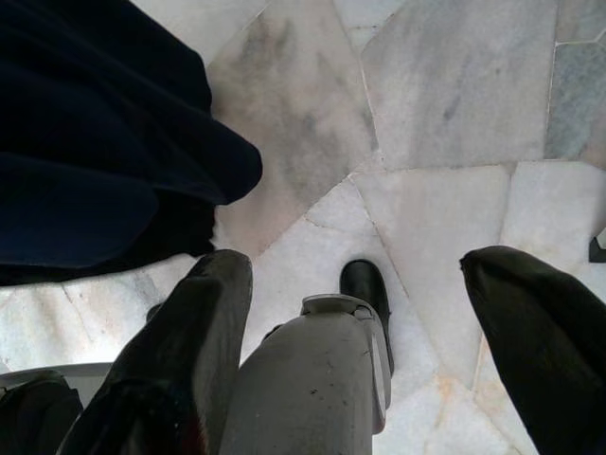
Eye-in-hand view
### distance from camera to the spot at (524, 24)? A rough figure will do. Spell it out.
fifty-six centimetres

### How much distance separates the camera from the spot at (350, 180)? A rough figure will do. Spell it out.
sixty-one centimetres

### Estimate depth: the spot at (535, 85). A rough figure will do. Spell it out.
fifty-six centimetres

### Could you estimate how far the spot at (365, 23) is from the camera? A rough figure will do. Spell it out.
sixty centimetres

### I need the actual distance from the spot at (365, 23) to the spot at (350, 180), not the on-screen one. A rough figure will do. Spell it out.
twenty-five centimetres

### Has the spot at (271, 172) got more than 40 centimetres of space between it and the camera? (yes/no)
yes

